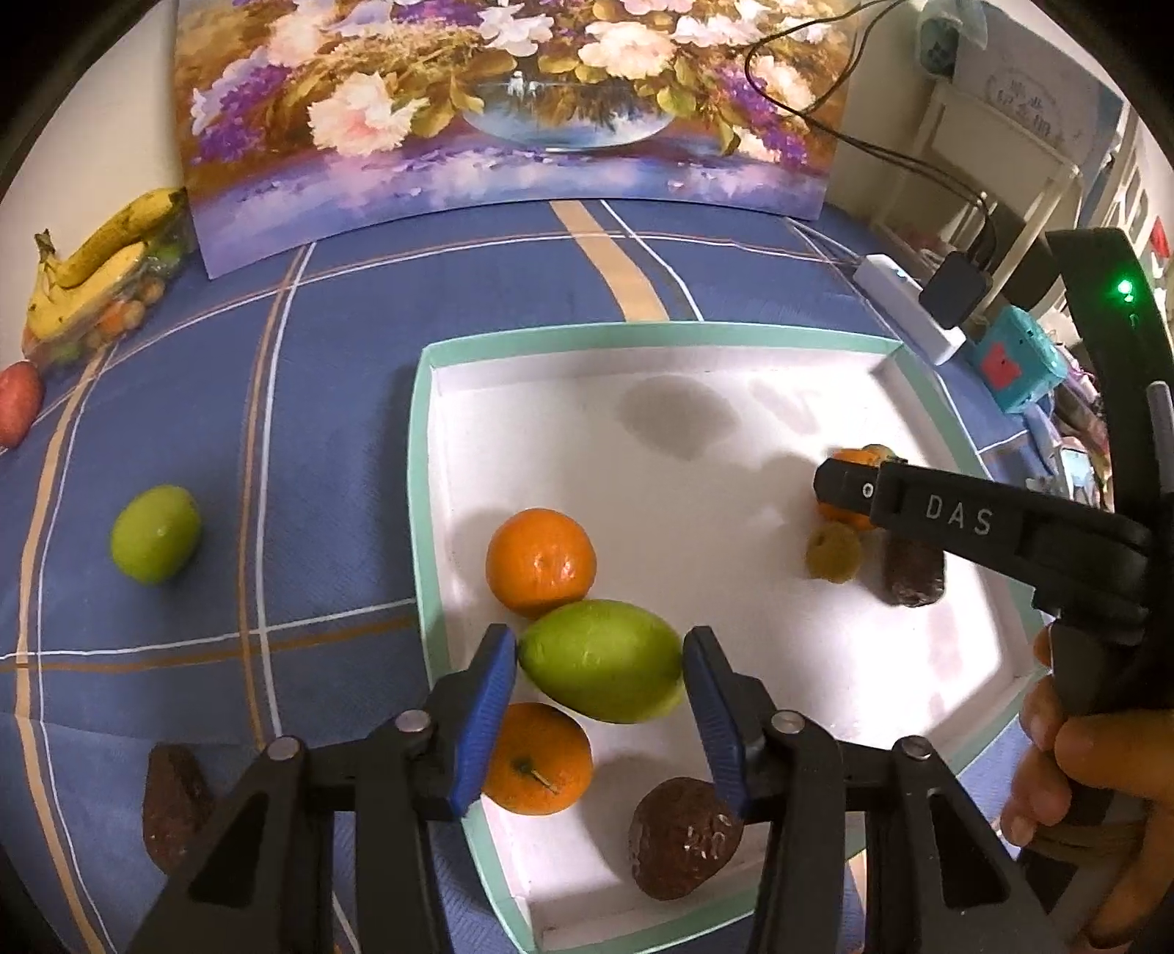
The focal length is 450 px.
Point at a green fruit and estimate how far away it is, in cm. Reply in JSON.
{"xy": [605, 660], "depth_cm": 10.9}
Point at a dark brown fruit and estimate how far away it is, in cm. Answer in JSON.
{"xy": [682, 836], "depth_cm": 10.4}
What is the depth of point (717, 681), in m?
0.087
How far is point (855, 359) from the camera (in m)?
0.237
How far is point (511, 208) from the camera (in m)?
0.283
